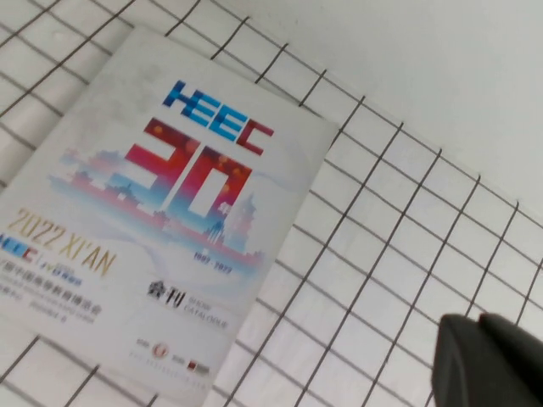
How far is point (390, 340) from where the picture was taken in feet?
1.51

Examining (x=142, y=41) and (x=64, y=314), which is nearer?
(x=64, y=314)

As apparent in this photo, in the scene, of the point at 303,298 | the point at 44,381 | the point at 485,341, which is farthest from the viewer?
the point at 303,298

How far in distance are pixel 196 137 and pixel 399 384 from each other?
0.28m

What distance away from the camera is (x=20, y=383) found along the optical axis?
1.215ft

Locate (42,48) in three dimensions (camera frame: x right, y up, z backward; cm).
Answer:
(-20.0, 14.7, -45.8)

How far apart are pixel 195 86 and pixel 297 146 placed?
11.2 cm

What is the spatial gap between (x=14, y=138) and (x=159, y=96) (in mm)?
126

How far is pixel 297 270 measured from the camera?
0.46 m

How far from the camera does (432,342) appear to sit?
0.47 metres

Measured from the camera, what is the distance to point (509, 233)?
53.8 cm

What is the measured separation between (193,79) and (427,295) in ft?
0.99

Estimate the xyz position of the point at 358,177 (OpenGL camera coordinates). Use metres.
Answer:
(0.088, 0.037, -0.510)

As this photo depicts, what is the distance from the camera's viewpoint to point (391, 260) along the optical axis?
489mm

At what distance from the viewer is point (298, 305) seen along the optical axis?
0.45 m

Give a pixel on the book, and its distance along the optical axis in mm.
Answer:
(160, 212), 433 mm

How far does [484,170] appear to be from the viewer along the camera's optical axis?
21.44 inches

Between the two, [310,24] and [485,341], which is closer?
[485,341]
